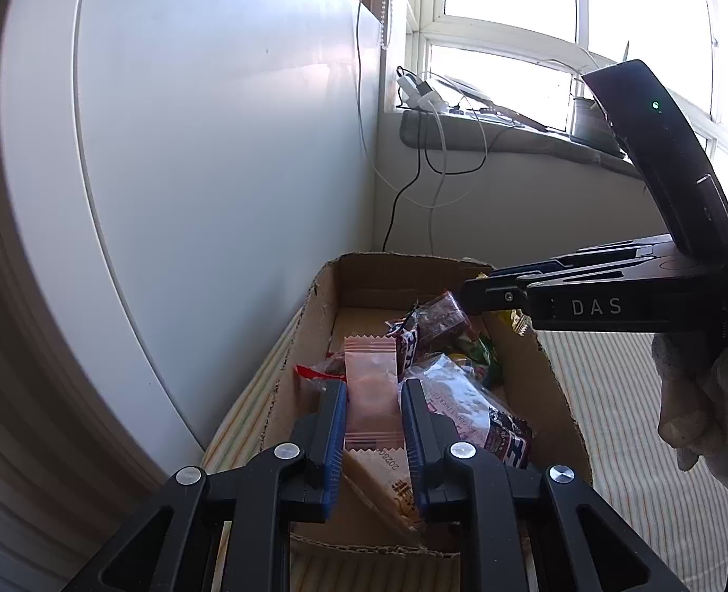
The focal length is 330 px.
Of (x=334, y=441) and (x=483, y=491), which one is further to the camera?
(x=334, y=441)

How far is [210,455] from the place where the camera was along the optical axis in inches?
7.58

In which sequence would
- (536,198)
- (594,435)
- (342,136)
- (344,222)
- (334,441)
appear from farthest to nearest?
1. (536,198)
2. (344,222)
3. (342,136)
4. (594,435)
5. (334,441)

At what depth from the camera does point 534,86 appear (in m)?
1.041

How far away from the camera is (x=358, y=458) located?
158 millimetres

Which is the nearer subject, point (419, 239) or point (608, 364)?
point (608, 364)

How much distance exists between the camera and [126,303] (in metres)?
0.131

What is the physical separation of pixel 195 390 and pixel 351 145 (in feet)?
1.361

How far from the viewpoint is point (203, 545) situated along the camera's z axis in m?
0.050

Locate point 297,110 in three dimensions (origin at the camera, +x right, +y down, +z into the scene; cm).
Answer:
(-6.6, -18.1, 27.8)

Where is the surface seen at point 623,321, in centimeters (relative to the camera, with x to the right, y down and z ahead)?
(8.6, 0.8, 8.3)

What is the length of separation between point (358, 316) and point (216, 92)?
24.1cm

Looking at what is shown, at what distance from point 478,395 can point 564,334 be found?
0.189 meters

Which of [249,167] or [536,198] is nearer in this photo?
[249,167]

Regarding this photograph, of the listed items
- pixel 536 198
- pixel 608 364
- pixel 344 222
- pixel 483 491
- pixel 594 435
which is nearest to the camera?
pixel 483 491

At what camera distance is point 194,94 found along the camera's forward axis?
0.145 m

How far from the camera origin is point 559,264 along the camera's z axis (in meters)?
0.164

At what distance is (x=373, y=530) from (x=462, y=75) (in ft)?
4.849

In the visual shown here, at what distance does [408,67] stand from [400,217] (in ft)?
2.823

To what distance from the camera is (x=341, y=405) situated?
10.3cm

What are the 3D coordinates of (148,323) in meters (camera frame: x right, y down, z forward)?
(-0.118, 0.014, 0.150)

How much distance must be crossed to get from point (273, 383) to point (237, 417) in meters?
0.046

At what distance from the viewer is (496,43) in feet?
3.131
